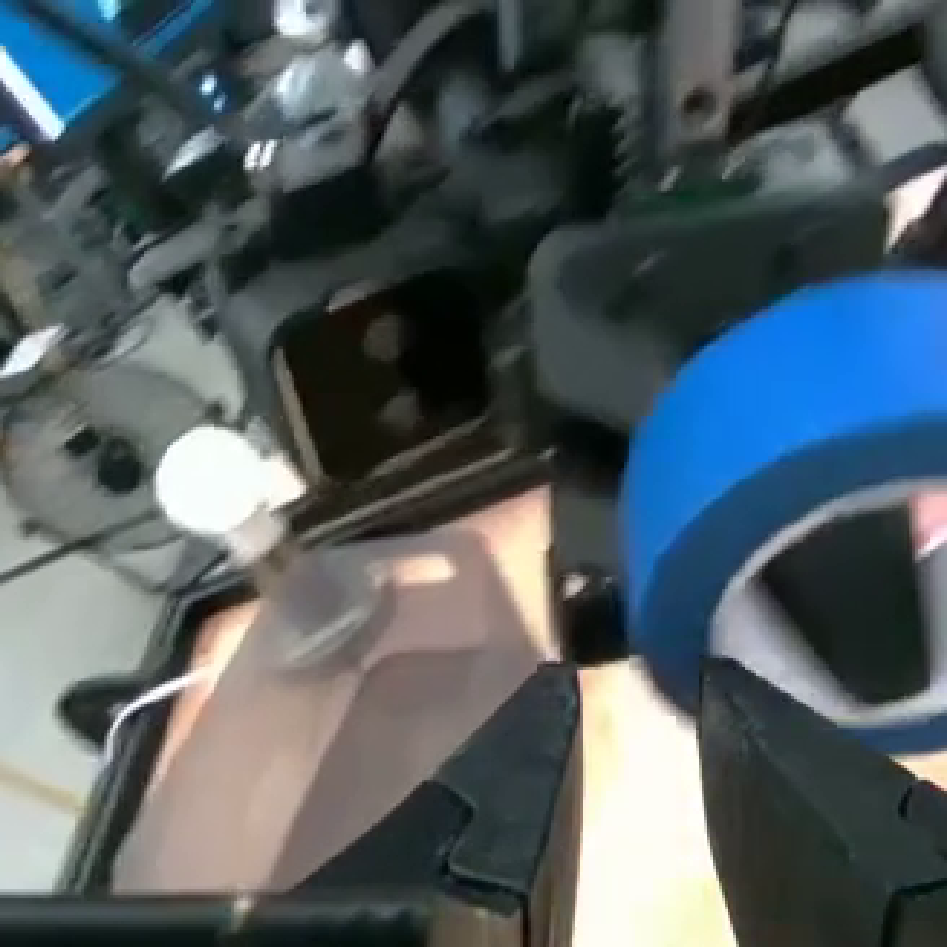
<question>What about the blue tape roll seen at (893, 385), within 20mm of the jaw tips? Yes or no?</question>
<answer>No.</answer>
